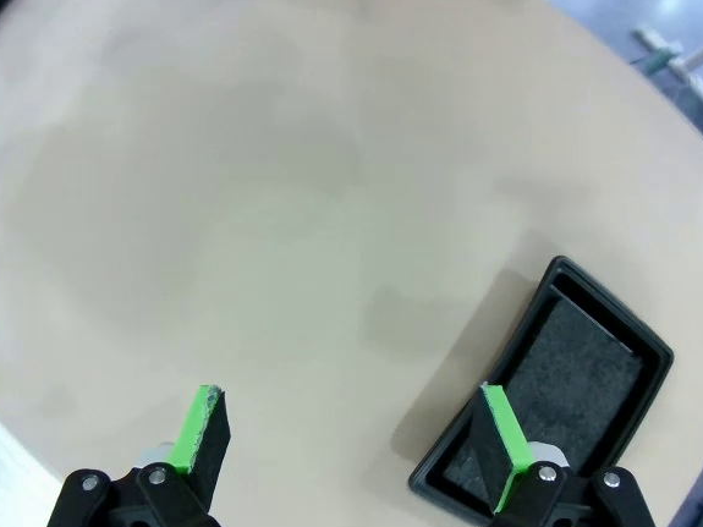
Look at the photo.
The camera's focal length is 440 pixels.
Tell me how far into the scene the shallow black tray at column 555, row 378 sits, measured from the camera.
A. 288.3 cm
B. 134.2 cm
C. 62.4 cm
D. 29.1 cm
D
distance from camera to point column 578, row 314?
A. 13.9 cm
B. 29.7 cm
B
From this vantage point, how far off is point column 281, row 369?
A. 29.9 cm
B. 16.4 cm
A
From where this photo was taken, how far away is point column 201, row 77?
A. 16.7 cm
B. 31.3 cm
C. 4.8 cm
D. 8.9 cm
B
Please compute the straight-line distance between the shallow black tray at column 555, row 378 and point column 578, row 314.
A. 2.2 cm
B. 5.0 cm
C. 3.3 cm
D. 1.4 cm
B
